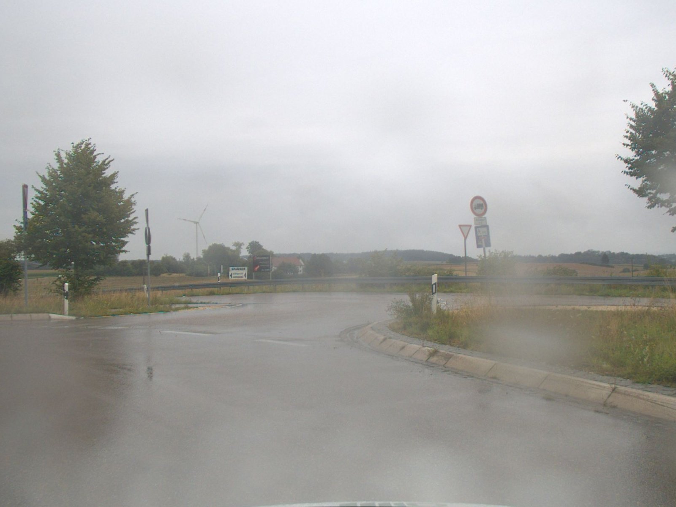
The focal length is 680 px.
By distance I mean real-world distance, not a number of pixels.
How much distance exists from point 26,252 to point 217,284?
22.3 meters

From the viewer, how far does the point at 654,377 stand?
24.1ft

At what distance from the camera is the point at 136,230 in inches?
1188

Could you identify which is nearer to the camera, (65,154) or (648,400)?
(648,400)

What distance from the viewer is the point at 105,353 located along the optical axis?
11649 mm

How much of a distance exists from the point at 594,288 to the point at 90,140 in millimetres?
21946

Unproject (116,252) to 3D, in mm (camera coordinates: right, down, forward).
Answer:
(-9143, -60, 28474)

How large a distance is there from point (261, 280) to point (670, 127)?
1163 inches

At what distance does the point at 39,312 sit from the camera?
69.7 ft

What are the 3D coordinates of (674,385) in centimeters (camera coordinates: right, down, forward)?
(354, 133, 710)

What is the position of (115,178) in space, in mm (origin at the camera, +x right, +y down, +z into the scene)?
(-9150, -2950, 28378)

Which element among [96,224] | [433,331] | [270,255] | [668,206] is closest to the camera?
[433,331]

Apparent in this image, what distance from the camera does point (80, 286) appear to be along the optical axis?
28282 mm

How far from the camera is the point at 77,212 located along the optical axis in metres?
28.4

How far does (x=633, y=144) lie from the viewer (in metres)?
15.9

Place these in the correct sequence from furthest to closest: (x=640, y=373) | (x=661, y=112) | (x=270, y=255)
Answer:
1. (x=270, y=255)
2. (x=661, y=112)
3. (x=640, y=373)

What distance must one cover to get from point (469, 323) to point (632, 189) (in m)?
5.97

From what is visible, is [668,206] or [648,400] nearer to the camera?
[648,400]

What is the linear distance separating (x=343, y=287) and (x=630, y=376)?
31018 mm

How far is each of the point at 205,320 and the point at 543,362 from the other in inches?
439

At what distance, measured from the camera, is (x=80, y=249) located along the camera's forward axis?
2804 centimetres

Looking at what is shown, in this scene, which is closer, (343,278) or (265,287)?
(343,278)

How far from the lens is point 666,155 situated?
50.5ft
